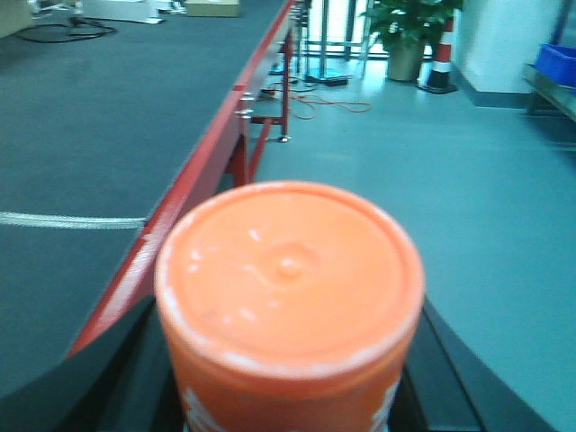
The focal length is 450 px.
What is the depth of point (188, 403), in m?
0.085
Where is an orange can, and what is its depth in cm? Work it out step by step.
Pixel: (291, 283)
Opposite edges: (158, 306), (420, 306)
Apparent size = 420 - 158 = 262 px
Physical size ≈ 4.6 cm
Depth = focal length * physical size / apparent size = 450 * 4.6 / 262 = 7.9 cm
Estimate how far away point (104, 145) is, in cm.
82.7
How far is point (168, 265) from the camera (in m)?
0.087
